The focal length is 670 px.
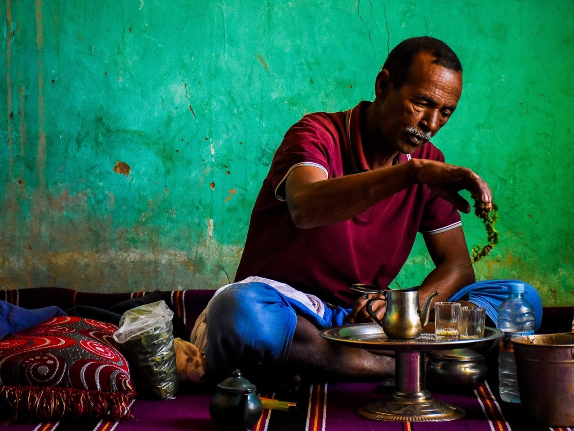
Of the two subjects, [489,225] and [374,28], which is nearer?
[489,225]

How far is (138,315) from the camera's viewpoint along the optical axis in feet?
8.96

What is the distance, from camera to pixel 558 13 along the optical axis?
4265mm

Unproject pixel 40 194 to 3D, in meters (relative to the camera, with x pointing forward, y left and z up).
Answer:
(4.10, 1.52, 0.13)

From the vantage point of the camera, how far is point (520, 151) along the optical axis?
427cm

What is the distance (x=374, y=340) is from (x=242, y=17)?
2609 mm

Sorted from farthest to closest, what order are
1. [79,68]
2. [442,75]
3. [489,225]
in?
[79,68] > [442,75] > [489,225]

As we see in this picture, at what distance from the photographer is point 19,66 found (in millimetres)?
4088

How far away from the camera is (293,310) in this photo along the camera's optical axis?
2.66 meters

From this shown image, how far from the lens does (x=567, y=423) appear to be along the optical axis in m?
2.11

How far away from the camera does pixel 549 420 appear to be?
2.11m

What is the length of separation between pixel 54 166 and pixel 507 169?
2845mm

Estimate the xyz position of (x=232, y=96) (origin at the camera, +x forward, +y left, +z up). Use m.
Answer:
(4.17, 0.34, 0.74)

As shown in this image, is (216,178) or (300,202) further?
(216,178)

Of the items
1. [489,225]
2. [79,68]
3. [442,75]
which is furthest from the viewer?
[79,68]

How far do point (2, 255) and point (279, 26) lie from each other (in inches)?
87.4

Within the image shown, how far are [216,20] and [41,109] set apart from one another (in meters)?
1.22

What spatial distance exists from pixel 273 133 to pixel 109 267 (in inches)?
51.9

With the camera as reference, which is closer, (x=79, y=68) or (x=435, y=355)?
(x=435, y=355)

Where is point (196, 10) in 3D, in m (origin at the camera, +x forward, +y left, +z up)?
(4.15, 0.57, 1.27)

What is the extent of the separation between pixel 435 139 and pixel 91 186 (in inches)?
86.3

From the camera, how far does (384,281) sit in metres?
3.19

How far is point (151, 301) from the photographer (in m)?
3.57
